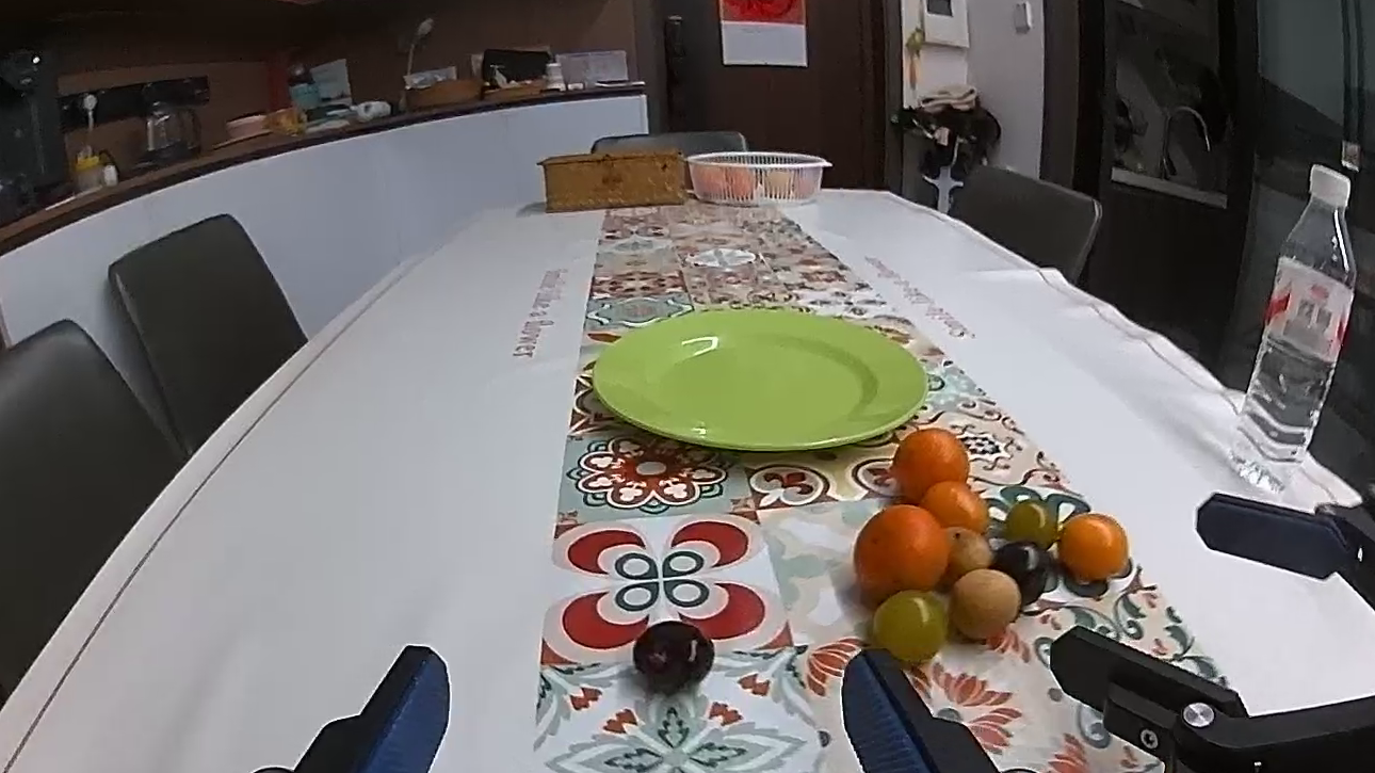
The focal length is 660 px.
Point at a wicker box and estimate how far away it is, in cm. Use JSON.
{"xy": [643, 176], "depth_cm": 107.7}
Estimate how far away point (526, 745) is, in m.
0.216
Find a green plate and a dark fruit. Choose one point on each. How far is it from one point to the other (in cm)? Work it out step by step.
Green plate: pixel (720, 379), depth ≈ 44.5 cm
Dark fruit: pixel (673, 653), depth ≈ 22.5 cm
Gap in the image plane ≈ 13.8 cm
Depth gap = 44.5 - 22.5 = 22.0 cm
Distance = √(gap in the image plane² + depth gap²) = √(13.8² + 22.0²) = 26.0 cm
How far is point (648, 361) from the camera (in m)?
0.456
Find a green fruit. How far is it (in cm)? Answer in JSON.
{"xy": [909, 624], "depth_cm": 22.7}
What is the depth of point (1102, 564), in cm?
24.7
